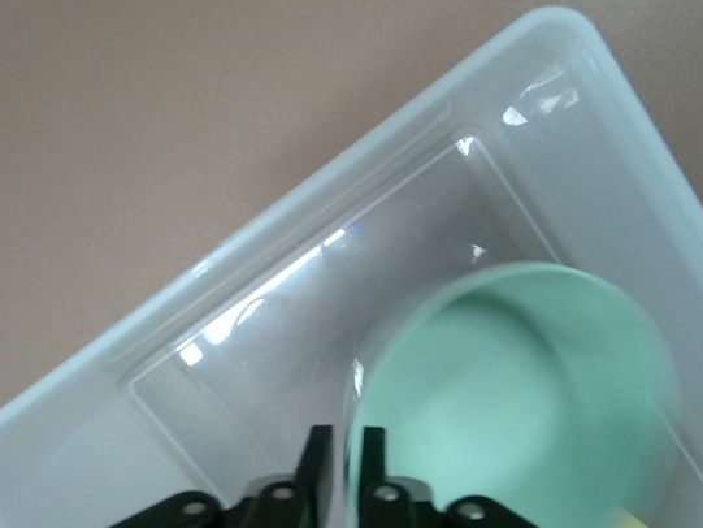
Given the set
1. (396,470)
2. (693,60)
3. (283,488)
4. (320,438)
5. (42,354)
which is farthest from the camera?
(42,354)

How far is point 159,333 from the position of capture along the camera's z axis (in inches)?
9.69

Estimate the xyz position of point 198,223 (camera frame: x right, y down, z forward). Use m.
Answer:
(-0.073, -0.019, 0.245)

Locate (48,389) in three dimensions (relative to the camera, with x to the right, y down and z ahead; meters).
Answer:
(-0.089, 0.037, 0.150)

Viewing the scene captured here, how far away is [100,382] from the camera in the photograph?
0.229 metres

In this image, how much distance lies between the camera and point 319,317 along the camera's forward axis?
9.74 inches

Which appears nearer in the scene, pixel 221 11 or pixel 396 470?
pixel 396 470

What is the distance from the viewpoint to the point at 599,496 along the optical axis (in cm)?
18.5

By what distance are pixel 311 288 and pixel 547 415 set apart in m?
0.121

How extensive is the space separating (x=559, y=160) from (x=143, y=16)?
0.204m

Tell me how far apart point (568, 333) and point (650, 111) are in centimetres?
12.2

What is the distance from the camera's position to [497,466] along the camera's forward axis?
0.672ft

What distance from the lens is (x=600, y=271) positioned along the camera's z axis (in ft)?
0.790

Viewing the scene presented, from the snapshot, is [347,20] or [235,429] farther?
[235,429]

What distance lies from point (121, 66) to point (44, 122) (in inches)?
1.77

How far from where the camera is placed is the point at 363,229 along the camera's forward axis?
0.796 ft

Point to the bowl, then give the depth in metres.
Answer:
(517, 397), 0.204 metres

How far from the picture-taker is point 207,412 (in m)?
0.254

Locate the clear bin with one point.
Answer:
(220, 293)
